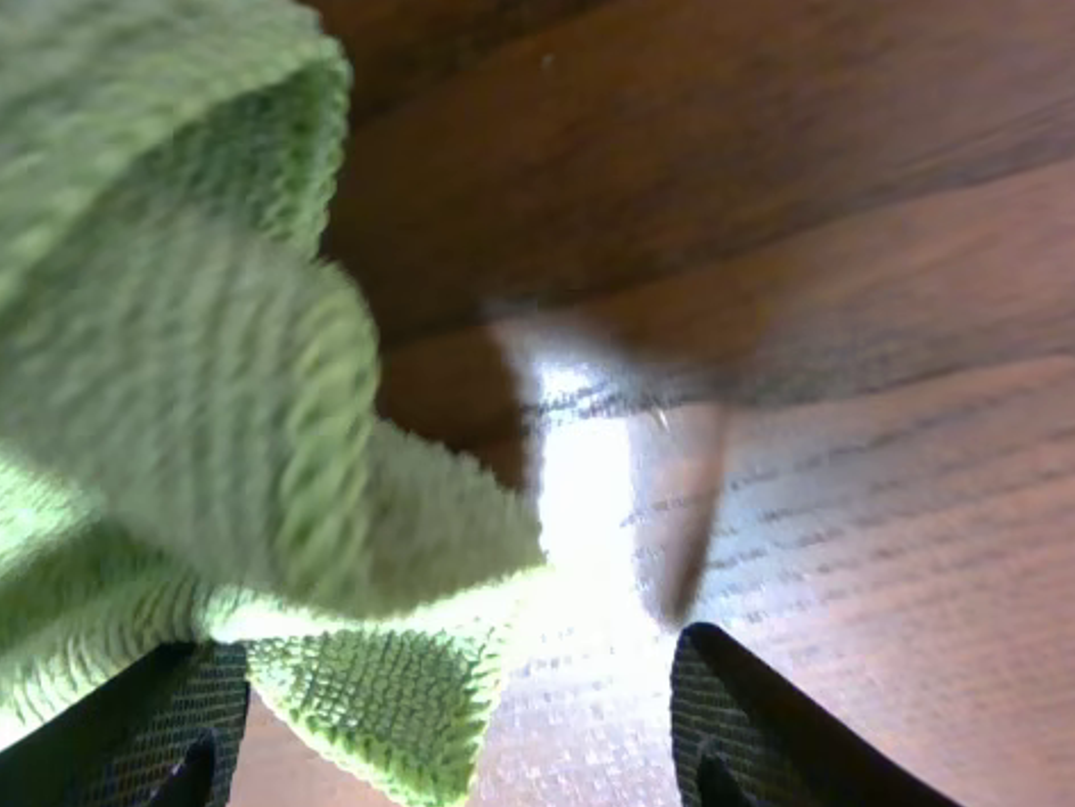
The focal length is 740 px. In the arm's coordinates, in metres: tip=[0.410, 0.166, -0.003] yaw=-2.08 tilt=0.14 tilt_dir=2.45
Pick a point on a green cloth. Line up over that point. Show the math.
Green cloth: pixel (78, 473)
Going straight down, the gripper lands at: (456, 676)
Offset right in the image ≈ -0.031 m
Offset up in the image ≈ 0.042 m
Image right, in the arm's axes = (cos(yaw), sin(yaw)) = (cos(-2.08), sin(-2.08)) = (-0.487, -0.873)
Image up, in the arm's axes = (-sin(yaw), cos(yaw)) = (0.873, -0.487)
Move = offset right × image right + offset up × image up = -0.031 × (-0.487, -0.873) + 0.042 × (0.873, -0.487) = (0.052, 0.007) m
New position = tip + move = (0.410, 0.166) + (0.052, 0.007) = (0.462, 0.173) m
Length of the move = √(0.052² + 0.007²) = 0.052 m
Lined up to begin with (within 0.02 m)? 0.052 ≥ 0.02, so no
